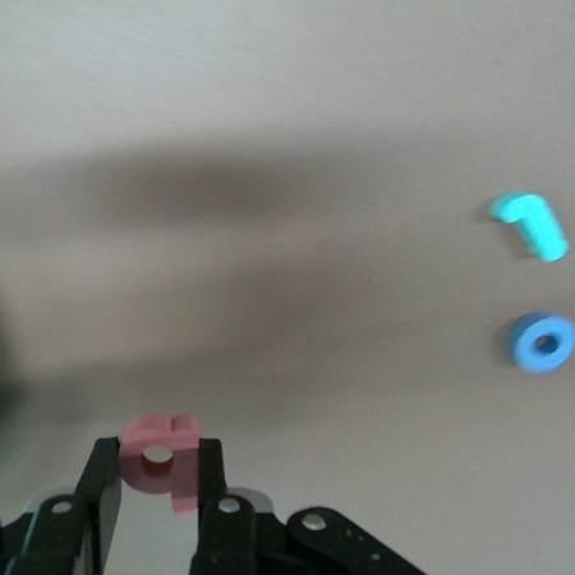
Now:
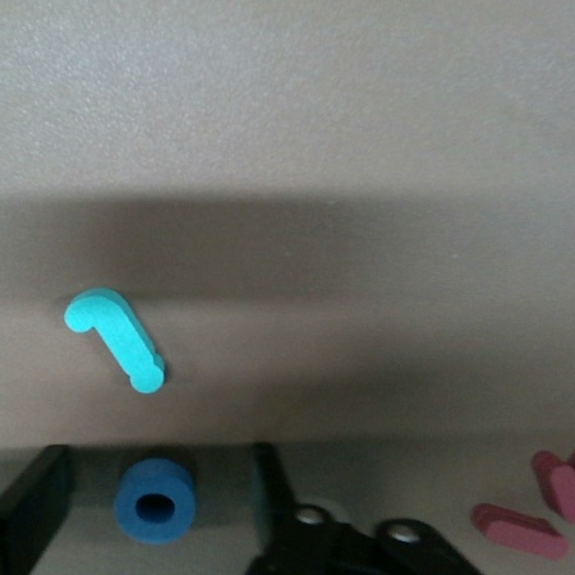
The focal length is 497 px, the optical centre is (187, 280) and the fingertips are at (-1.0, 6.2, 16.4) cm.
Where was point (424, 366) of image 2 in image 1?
out of view
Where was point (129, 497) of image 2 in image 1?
[526, 340]
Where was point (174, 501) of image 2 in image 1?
[560, 338]
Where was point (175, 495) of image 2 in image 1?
[565, 332]
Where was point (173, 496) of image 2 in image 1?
[559, 334]
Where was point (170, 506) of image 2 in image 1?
[557, 342]
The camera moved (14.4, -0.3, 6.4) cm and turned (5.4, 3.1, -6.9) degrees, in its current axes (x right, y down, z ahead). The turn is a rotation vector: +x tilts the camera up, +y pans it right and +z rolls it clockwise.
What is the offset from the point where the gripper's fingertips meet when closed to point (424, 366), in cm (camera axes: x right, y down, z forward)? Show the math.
In image 1: out of view, so can't triangulate
Estimated depth ≈ 14.4 cm
Right of the camera = (x - centre x) × depth / focal length = (424 - 187) × 14.4 / 497 = 6.9 cm
Down from the camera = (y - centre y) × depth / focal length = (366 - 280) × 14.4 / 497 = 2.5 cm
Offset = (right, down, depth) - fingertips = (6.9, 2.5, 14.4) - (-1.0, 6.2, 16.4) = (7.9, -3.7, -2.0) cm
Between the fingers? no
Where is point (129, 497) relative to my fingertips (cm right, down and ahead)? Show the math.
In image 1: (526, 340)
Lens distortion: small
Corrected for the turn = (526, 340) rotated by (-5.4, -3.1, 6.9) degrees = (482, 424)
Disparity in x = 482 - 129 = 353 px
Pixels from centre = 482 - 187 = 295 px
Depth = (focal length × move right - pixels from centre × move ahead) / disparity = (497 × 14.4 - 295 × 6.4) / 353 = (7156.8 - 1888) / 353 = 5268.8 / 353 = 14.9 cm
Right of the camera = (x - centre x) × depth / focal length = (129 - 187) × 14.9 / 497 = -1.7 cm
Down from the camera = (y - centre y) × depth / focal length = (497 - 280) × 14.9 / 497 = 6.5 cm
Offset = (right, down, depth) - fingertips = (-1.7, 6.5, 14.9) - (-1.0, 6.2, 16.4) = (-0.7, 0.3, -1.5) cm
Between the fingers? yes
